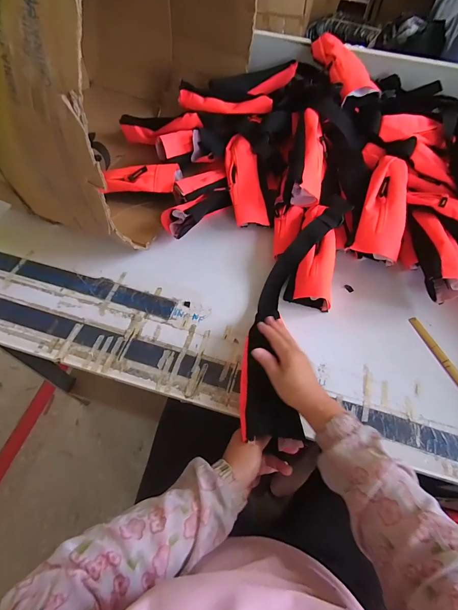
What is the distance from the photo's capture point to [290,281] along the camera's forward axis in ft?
1.99

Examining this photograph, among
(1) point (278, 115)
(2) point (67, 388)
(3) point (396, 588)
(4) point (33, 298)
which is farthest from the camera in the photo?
(2) point (67, 388)

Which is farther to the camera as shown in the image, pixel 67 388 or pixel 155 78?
pixel 67 388

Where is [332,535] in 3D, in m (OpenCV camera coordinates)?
(0.167, 0.369, 0.501)

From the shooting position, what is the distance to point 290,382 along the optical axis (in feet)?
1.47

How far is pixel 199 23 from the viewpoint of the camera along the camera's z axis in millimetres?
769

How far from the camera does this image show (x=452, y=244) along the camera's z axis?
22.00 inches

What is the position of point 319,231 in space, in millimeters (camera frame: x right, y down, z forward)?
(175, -142, 600)

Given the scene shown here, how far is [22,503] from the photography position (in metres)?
1.06

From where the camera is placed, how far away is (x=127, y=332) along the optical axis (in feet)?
1.89

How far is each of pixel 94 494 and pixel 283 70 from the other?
4.586ft

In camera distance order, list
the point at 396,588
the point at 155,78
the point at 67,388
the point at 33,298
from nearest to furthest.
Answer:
the point at 396,588
the point at 33,298
the point at 155,78
the point at 67,388

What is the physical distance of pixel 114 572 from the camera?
31.1 centimetres

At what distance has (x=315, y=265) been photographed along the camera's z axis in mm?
573

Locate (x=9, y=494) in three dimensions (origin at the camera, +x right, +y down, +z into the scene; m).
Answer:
(-0.729, 0.632, 1.073)

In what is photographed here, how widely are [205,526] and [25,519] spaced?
1012 mm

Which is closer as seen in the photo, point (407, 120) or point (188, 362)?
point (188, 362)

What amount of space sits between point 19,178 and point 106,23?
0.59 metres

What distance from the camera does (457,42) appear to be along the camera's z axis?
59.31 inches

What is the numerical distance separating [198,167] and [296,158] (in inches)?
9.71

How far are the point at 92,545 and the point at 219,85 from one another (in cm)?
94.9

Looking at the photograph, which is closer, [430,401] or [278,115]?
[430,401]

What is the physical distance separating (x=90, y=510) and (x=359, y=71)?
57.00 inches
